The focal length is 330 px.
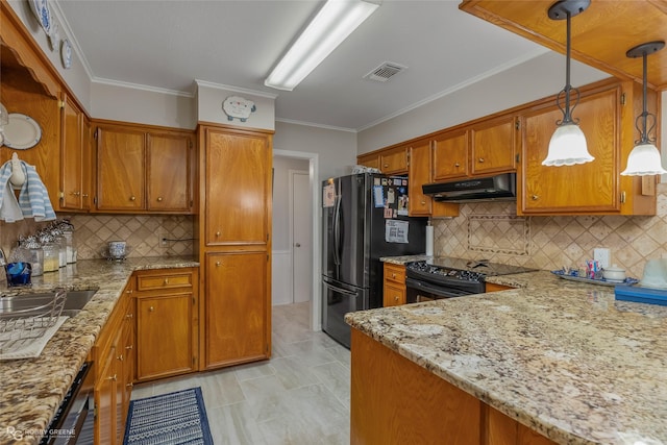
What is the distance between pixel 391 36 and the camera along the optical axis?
2.12 meters

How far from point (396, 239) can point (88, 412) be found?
2771mm

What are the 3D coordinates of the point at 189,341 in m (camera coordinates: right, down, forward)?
(-1.21, 0.99, 2.80)

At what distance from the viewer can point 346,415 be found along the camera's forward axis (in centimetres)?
228

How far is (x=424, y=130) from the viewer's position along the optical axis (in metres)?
3.28

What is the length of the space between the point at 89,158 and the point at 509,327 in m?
3.12

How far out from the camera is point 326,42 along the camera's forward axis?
2043 mm

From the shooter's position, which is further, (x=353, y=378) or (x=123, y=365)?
(x=123, y=365)

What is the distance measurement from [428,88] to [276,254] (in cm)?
325

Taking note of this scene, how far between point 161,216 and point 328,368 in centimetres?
212

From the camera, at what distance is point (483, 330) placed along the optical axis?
43.8 inches

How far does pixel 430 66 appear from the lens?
253cm

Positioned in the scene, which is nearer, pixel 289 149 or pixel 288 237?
pixel 289 149

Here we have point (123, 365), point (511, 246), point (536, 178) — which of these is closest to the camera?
point (123, 365)

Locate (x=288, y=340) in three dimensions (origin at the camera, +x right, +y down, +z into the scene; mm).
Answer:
(-497, 1290, 3670)

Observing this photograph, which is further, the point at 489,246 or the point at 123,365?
the point at 489,246

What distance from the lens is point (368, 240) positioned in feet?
10.7

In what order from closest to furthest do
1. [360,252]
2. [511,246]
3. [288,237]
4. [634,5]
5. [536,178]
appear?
[634,5]
[536,178]
[511,246]
[360,252]
[288,237]

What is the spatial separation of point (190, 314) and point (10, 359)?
1952 millimetres

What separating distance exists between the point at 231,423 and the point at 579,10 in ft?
9.03

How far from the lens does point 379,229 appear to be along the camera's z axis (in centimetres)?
329

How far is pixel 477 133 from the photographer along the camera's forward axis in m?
2.74

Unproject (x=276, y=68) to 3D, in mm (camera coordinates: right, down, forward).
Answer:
(-413, -1121, 2434)
